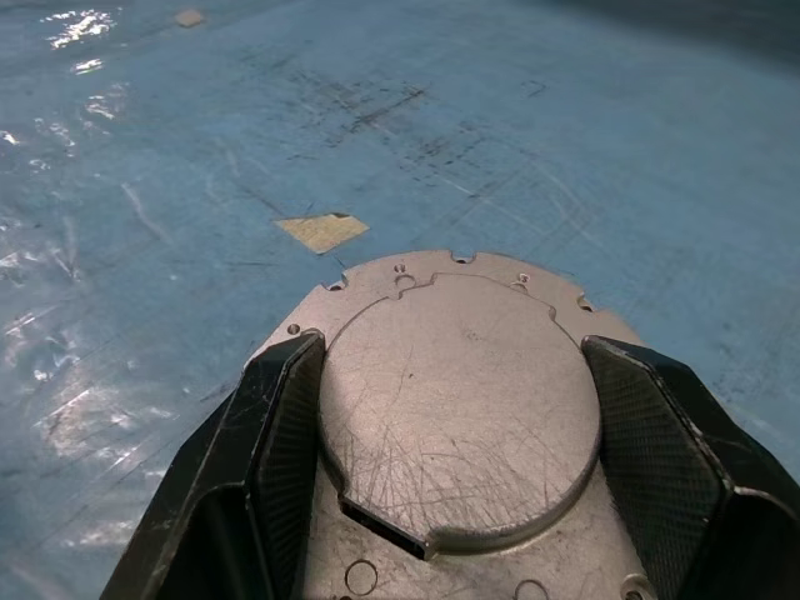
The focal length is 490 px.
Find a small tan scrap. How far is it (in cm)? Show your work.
Position in the image: (321, 230)
Endpoints: (294, 237), (368, 229)
Size in pixels = √((368 - 294)² + (237 - 229)²) = 74 px
True size ≈ 2.8 cm
Distance from the camera = focal length · true size / size in pixels = 490 · 2.8 / 74 = 18.5 cm
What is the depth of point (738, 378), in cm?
14.8
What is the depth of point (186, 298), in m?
0.169
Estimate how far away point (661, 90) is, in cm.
26.6
